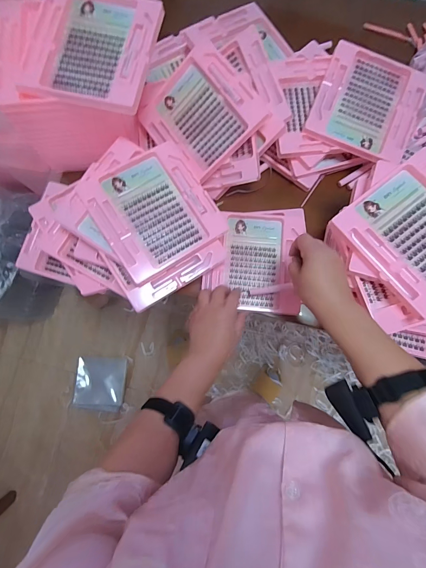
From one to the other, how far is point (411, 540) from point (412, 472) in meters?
0.137

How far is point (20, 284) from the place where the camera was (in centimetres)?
122.5

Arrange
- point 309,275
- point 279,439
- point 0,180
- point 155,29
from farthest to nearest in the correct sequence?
point 0,180
point 155,29
point 309,275
point 279,439

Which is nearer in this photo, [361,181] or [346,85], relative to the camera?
[361,181]

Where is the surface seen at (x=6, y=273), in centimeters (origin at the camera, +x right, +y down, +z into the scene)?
(-71.2, -3.6, 106.8)

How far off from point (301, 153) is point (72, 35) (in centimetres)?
43.9

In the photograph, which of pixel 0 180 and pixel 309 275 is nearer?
pixel 309 275

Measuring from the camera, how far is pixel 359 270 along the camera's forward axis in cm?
46.8

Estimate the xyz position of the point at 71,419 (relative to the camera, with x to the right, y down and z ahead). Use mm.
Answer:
(-644, 617, 1408)

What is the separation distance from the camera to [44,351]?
146.3cm

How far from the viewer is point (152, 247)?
531 millimetres

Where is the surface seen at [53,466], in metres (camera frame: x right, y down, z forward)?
(-0.710, 0.812, 1.380)

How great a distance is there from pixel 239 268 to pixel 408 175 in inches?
12.50

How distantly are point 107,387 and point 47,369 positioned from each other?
0.365 metres

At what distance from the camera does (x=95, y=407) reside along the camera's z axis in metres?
1.322

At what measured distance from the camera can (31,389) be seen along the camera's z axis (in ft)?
4.523

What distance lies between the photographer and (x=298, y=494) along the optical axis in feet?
0.942

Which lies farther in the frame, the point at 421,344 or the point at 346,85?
the point at 346,85

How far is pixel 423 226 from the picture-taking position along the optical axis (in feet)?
1.526

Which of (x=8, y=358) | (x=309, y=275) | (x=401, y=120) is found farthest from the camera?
(x=8, y=358)

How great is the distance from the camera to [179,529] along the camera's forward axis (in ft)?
0.809

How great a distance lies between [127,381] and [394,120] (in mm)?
1319

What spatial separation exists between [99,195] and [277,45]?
54.5 cm
